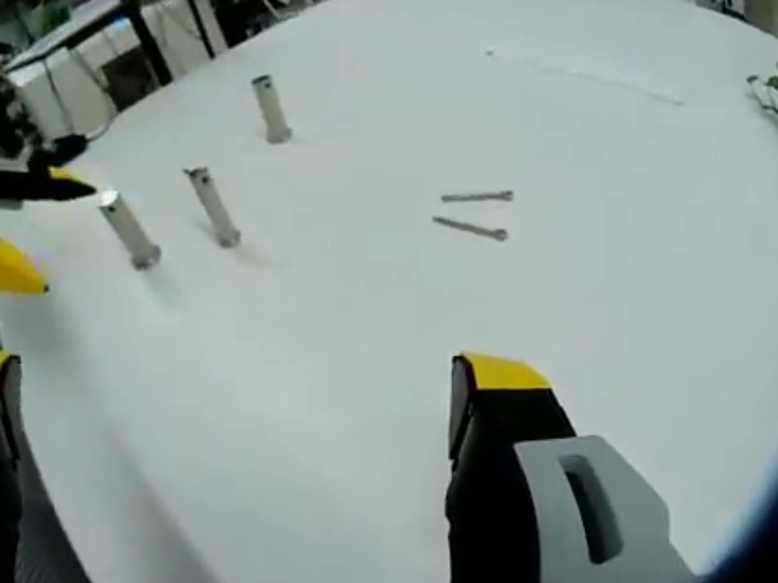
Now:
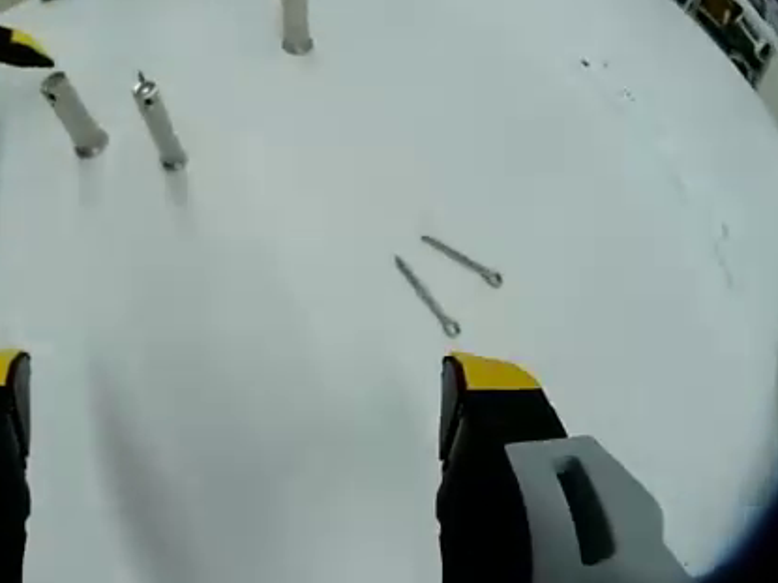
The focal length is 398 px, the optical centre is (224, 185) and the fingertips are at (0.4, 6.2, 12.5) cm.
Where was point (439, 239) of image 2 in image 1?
[455, 194]
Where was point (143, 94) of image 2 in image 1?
[199, 174]
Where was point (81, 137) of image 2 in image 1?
[139, 249]
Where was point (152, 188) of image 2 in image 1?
[223, 264]
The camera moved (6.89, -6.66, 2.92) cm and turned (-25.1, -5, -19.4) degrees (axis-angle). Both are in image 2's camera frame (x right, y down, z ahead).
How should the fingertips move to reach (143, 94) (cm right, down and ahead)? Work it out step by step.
Match in image 1: (199, 174)
Lens distortion: small
With the camera's turn undone = (199, 174) rotated by (25.1, 5, 19.4) degrees = (271, -14)
Parallax in x = 271 − 143 = 128 px
Pixels from centre = 271 − 224 = 47 px
Depth = (focal length × move right − pixels from centre × move ahead) ÷ parallax = (398 × 6.89 − 47 × 2.92) ÷ 128 = (2742.22 − 137.24) ÷ 128 = 2604.98 ÷ 128 = 20.4 cm
Right of the camera ≈ -4.3 cm
Down from the camera ≈ -4.8 cm
Offset = (right, down, depth) − fingertips = (-4.3, -4.8, 20.4) − (0.4, 6.2, 12.5) = (-4.7, -11.0, 7.9) cm
Is that point where the fingertips would close? no
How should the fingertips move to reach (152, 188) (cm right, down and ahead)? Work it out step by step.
Match in image 1: (223, 264)
Lens distortion: small
With the camera's turn undone = (223, 264) rotated by (25.1, 5, 19.4) degrees = (261, 91)
Parallax in x = 261 − 152 = 109 px
Pixels from centre = 261 − 224 = 37 px
Depth = (focal length × move right − pixels from centre × move ahead) ÷ parallax = (398 × 6.89 − 37 × 2.92) ÷ 109 = (2742.22 − 108.04) ÷ 109 = 2634.18 ÷ 109 = 24.2 cm
Right of the camera = (x − centre x) × depth ÷ focal length = (152 − 224) × 24.2 ÷ 398 = -4.4 cm
Down from the camera = (y − centre y) × depth ÷ focal length = (188 − 185) × 24.2 ÷ 398 = 0.2 cm
Offset = (right, down, depth) − fingertips = (-4.4, 0.2, 24.2) − (0.4, 6.2, 12.5) = (-4.8, -6.0, 11.7) cm
Is that point where the fingertips would close? no
